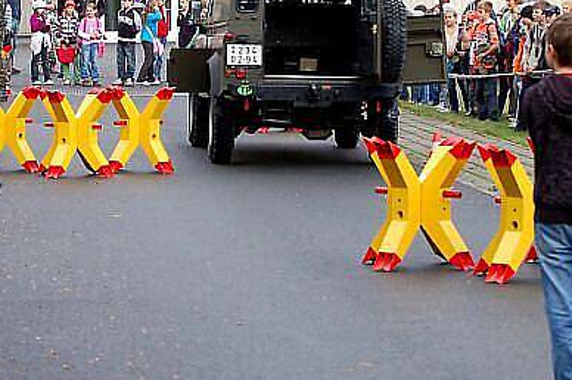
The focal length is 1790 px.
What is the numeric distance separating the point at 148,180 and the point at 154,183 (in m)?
0.32

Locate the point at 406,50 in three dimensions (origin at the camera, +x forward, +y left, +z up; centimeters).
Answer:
(2089, -140, 163)

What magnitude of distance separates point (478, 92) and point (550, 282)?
18213 mm

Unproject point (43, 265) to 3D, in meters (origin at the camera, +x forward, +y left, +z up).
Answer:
(12.44, 1.68, -0.53)

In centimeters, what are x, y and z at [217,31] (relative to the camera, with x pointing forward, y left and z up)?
(2091, 80, 185)

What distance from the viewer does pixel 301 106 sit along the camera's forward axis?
19.8 m

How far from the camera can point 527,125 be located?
26.6 ft

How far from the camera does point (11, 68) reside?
118 feet

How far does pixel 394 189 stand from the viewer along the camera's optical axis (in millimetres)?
12634

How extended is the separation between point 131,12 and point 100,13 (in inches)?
86.6

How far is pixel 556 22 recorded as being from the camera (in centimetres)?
806

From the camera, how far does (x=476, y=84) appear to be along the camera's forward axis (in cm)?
2620

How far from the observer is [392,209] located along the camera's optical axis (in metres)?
12.6

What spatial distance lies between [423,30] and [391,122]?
1668 millimetres

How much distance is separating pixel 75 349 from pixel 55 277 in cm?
258

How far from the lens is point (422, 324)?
1015 cm

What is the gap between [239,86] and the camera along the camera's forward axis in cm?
1956

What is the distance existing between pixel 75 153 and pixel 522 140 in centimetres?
551
